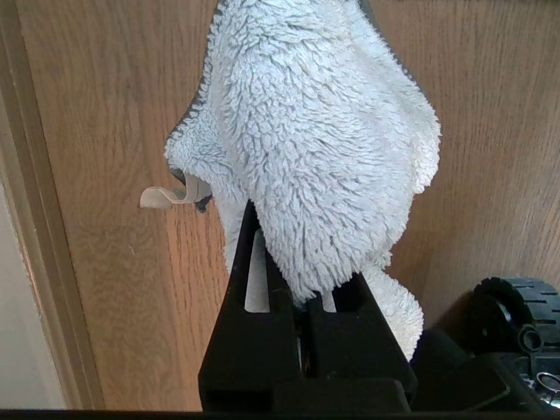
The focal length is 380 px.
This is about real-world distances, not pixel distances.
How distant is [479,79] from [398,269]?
24.9 cm

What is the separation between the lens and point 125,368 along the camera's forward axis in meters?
0.589

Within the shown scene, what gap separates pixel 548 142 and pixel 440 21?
197mm

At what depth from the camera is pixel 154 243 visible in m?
0.493

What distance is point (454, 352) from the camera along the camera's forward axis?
46.3 centimetres

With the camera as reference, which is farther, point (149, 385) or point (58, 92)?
point (149, 385)

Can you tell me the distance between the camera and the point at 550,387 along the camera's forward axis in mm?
346

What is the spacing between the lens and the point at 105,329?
55.3cm

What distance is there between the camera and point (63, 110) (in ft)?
1.382

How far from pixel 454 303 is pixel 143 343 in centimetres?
46.0

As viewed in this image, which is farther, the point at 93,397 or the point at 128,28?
the point at 93,397

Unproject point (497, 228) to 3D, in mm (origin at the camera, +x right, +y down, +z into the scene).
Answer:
(280, 25, 508)

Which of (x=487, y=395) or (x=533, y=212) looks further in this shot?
(x=533, y=212)

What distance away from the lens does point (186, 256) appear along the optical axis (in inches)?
19.81

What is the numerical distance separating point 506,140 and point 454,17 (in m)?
0.156

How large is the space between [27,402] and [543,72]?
0.732m

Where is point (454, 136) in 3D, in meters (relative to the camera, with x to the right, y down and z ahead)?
(0.205, -0.087, 0.464)

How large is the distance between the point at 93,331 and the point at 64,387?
0.086 m

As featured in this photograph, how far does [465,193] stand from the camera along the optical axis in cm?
48.8

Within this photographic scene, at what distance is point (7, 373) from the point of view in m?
0.413

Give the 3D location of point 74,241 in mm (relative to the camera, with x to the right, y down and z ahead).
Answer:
(-275, 42, 488)
